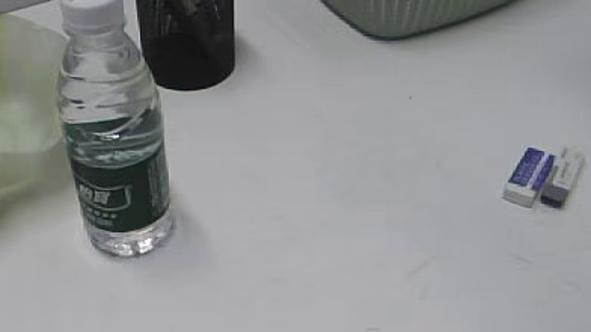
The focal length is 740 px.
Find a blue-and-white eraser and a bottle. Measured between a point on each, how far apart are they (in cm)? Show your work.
Blue-and-white eraser: at (535, 166), depth ≈ 51.3 cm
Bottle: at (109, 109), depth ≈ 40.4 cm
Gap in the image plane ≈ 27.8 cm
Depth gap = 51.3 - 40.4 = 10.9 cm
Total distance = sqrt(gap in the image plane^2 + depth gap^2) = sqrt(27.8^2 + 10.9^2) = 29.9 cm
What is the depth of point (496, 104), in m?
0.579
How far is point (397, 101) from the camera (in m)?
0.587
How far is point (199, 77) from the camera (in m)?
0.601
